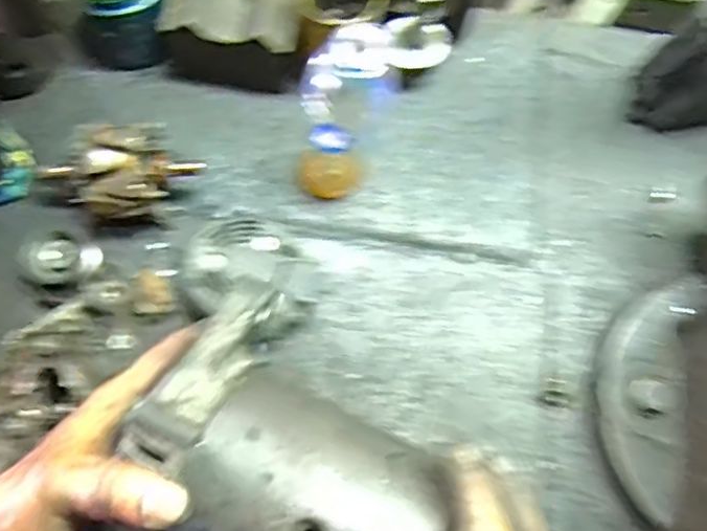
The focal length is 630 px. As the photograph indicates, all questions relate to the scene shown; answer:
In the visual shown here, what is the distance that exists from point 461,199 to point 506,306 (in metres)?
0.111

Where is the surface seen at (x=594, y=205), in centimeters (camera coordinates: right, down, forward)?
(22.8, -5.8, 63.8)

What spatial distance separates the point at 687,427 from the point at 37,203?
0.595m

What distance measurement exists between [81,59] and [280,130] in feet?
0.728

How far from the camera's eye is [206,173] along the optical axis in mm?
587

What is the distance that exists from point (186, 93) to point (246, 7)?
0.104 m

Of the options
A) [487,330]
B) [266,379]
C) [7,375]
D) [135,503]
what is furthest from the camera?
[487,330]

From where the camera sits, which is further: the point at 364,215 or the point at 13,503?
the point at 364,215

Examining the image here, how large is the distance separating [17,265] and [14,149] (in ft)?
0.390

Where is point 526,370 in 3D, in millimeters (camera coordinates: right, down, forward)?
(147, 90, 572)

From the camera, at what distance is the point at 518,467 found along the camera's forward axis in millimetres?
543

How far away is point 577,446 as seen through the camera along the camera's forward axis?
549 millimetres

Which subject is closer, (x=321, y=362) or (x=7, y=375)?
(x=7, y=375)

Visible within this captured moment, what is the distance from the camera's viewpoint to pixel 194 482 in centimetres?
26.6

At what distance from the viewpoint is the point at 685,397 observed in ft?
1.734

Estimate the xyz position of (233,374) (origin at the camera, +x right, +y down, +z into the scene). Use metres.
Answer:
(-0.059, 0.053, 0.303)

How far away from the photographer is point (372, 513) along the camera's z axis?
0.880 feet

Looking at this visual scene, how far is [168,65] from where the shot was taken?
63.0cm

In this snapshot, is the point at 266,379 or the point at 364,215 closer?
the point at 266,379

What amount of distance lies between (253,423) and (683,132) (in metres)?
0.572

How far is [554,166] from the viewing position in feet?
2.141

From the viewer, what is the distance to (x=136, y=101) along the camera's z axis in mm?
598

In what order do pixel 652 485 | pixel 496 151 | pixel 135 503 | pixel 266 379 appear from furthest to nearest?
pixel 496 151 → pixel 652 485 → pixel 266 379 → pixel 135 503
